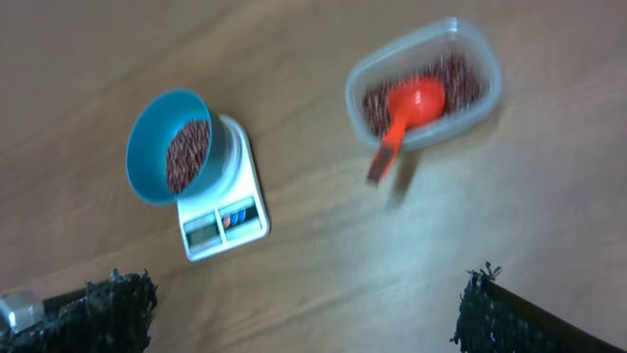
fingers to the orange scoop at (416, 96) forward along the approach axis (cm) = 30.5
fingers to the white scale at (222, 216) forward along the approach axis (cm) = 34.5
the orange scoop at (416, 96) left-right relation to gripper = right
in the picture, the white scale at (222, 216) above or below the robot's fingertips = above
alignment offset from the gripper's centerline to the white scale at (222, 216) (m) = left by 0.138, down by 0.189
